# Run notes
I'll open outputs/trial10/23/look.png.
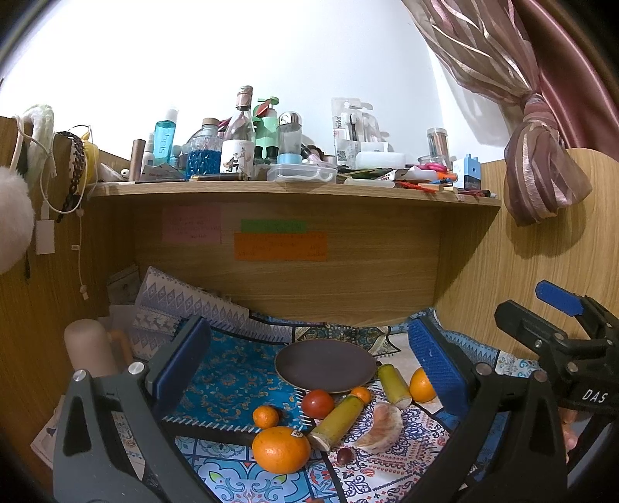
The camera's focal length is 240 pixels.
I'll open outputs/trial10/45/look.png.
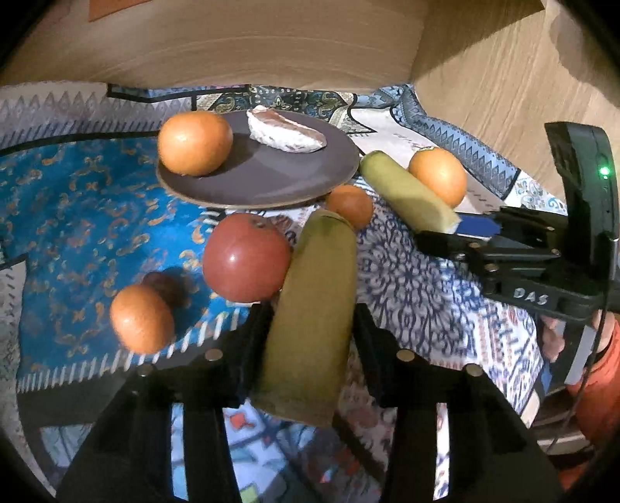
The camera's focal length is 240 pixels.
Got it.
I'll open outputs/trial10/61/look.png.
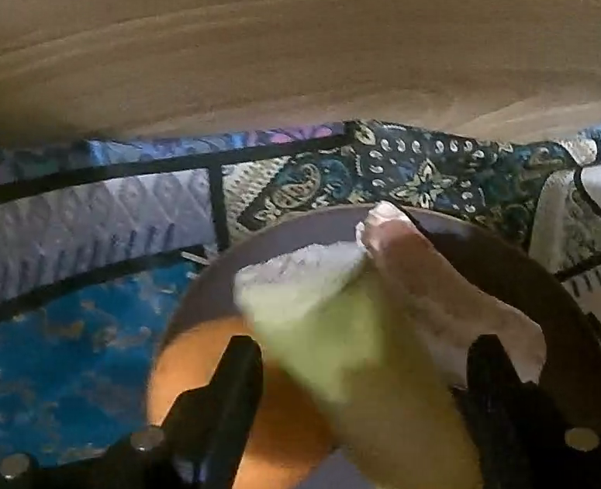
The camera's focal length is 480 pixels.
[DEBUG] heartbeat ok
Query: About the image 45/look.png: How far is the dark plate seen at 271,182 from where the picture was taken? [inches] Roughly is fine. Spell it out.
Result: Eight inches.
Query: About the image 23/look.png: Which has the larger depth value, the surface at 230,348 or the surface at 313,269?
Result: The surface at 313,269.
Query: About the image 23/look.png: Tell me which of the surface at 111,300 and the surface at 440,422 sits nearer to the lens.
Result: The surface at 440,422.
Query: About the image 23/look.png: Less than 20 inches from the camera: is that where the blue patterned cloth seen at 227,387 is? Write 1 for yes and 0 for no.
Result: 1
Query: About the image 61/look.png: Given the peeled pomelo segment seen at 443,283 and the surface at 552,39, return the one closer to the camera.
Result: The peeled pomelo segment seen at 443,283.
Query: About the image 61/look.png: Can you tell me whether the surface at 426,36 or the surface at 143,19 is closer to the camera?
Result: The surface at 143,19.
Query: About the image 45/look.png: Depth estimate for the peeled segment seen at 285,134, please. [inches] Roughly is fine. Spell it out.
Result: Eight inches.
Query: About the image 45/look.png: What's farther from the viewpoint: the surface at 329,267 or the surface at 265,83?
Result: The surface at 265,83.
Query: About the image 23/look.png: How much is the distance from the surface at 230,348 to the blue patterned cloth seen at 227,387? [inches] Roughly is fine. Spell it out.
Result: Three inches.
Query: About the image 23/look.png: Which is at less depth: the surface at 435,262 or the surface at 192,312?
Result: The surface at 192,312.
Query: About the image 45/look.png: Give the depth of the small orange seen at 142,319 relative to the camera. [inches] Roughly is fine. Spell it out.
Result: Three inches.
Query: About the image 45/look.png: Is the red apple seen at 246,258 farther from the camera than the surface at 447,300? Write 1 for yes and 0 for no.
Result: 0
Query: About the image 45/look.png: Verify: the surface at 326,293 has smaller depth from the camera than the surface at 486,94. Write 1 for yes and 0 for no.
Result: 1
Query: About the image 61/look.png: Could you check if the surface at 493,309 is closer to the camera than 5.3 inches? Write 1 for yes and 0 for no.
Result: 0
